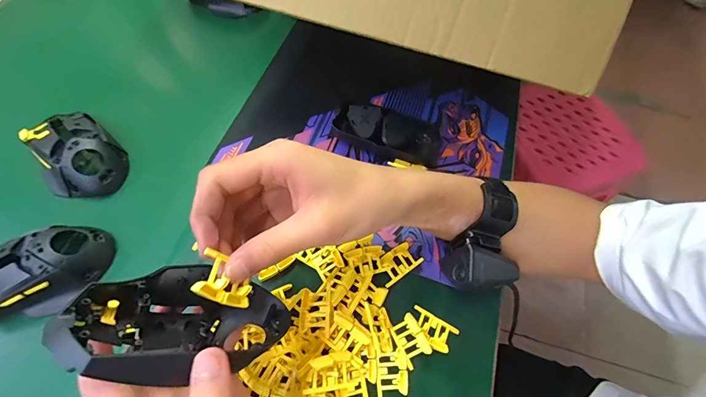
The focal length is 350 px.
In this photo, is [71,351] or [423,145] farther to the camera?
[423,145]

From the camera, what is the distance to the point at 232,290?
0.685 feet

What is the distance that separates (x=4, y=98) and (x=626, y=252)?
91.0 centimetres

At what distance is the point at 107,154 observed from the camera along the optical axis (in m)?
0.351

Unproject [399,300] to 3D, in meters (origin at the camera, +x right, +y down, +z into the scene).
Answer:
(0.043, 0.093, 0.321)

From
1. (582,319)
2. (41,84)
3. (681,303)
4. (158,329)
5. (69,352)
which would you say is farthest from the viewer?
(582,319)

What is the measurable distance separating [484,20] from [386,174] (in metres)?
0.167

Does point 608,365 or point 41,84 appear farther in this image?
point 608,365

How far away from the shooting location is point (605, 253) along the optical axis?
312 mm

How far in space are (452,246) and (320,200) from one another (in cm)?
14.0

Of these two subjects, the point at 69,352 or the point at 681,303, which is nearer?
the point at 69,352

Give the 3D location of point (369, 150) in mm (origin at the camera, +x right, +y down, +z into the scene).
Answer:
(18, -52, 381)

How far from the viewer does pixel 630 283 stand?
298 millimetres

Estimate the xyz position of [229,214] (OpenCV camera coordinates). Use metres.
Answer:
(-0.078, 0.010, 0.222)

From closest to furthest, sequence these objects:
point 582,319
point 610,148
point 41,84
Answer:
point 41,84 → point 610,148 → point 582,319

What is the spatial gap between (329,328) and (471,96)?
33.0 centimetres

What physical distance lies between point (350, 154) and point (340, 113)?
4.6 cm

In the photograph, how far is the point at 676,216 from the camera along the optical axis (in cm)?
27.0

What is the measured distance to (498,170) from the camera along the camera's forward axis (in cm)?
39.8

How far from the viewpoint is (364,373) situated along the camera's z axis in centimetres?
28.5

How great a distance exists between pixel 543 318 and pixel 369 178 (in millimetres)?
1055

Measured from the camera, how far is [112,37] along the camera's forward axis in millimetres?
659

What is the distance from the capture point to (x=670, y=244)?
0.879 ft
